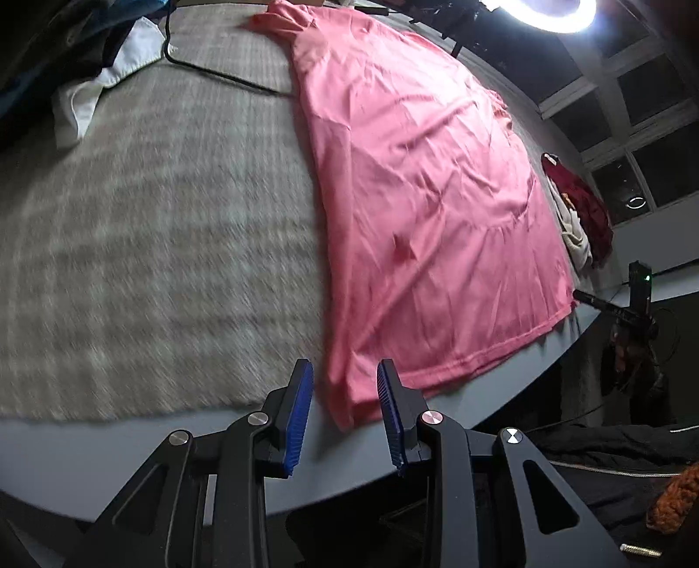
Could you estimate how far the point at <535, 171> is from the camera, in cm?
Estimated at 38.7 centimeters.
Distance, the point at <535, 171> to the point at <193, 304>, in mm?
It's about 582 millimeters.
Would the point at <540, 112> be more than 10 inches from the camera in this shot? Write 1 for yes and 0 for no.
1
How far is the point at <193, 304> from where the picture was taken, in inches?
4.9 inches.
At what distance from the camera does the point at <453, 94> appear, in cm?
Estimated at 31.7 centimeters.
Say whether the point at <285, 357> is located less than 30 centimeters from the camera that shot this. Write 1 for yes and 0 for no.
1
